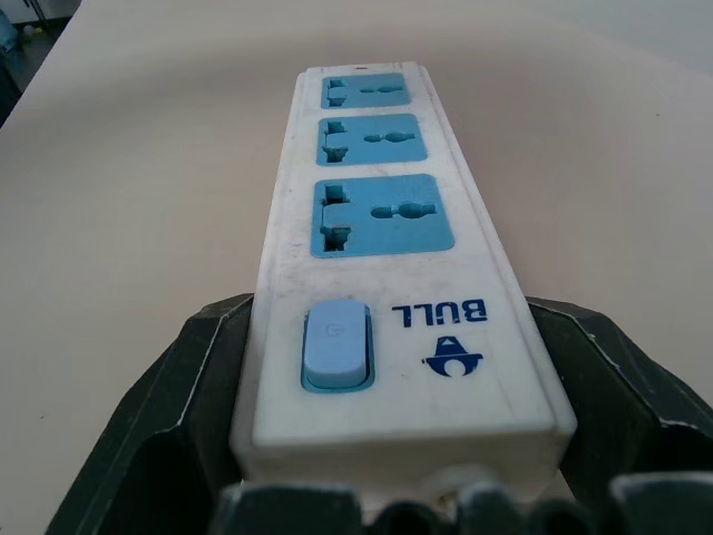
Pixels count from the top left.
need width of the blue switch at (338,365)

It measures about 1.1 cm.

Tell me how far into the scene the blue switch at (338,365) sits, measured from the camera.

I'd say 7.1 cm.

